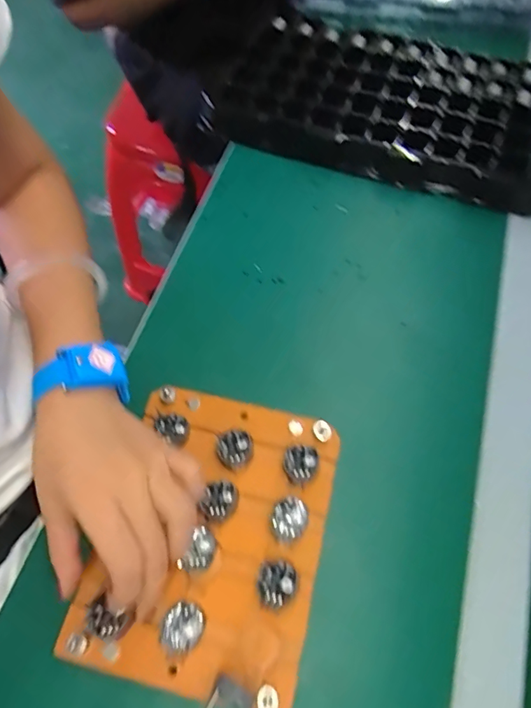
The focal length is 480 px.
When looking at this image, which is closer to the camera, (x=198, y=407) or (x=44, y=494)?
(x=44, y=494)

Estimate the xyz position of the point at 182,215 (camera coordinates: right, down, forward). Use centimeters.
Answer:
(-22.2, -36.8, 129.2)

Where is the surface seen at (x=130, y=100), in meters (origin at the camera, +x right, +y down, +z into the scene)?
(-0.234, -0.439, 0.842)

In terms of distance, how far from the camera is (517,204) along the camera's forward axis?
1.547 feet

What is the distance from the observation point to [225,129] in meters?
0.53

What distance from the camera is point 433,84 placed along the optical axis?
0.54 meters

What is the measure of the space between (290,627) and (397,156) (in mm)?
439

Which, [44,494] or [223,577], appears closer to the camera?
[44,494]

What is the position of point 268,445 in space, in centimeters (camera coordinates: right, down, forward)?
(0.2, 6.8, 35.8)

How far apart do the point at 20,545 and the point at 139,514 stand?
0.433ft

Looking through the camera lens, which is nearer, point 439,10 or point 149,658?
point 149,658

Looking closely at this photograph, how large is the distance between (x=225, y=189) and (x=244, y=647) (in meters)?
0.41

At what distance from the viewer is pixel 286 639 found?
300 millimetres

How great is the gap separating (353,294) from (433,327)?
7.7cm

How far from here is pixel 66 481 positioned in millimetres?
268

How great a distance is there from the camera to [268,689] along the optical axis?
0.28 meters

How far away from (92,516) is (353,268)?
1.016 feet

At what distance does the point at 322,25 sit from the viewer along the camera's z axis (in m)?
0.58

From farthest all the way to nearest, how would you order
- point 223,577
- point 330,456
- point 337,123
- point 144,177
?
point 144,177 → point 337,123 → point 330,456 → point 223,577

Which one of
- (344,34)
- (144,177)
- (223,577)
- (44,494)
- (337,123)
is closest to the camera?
(44,494)

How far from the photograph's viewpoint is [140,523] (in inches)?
10.22

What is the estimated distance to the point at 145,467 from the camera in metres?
0.28

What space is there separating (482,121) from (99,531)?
51.5cm
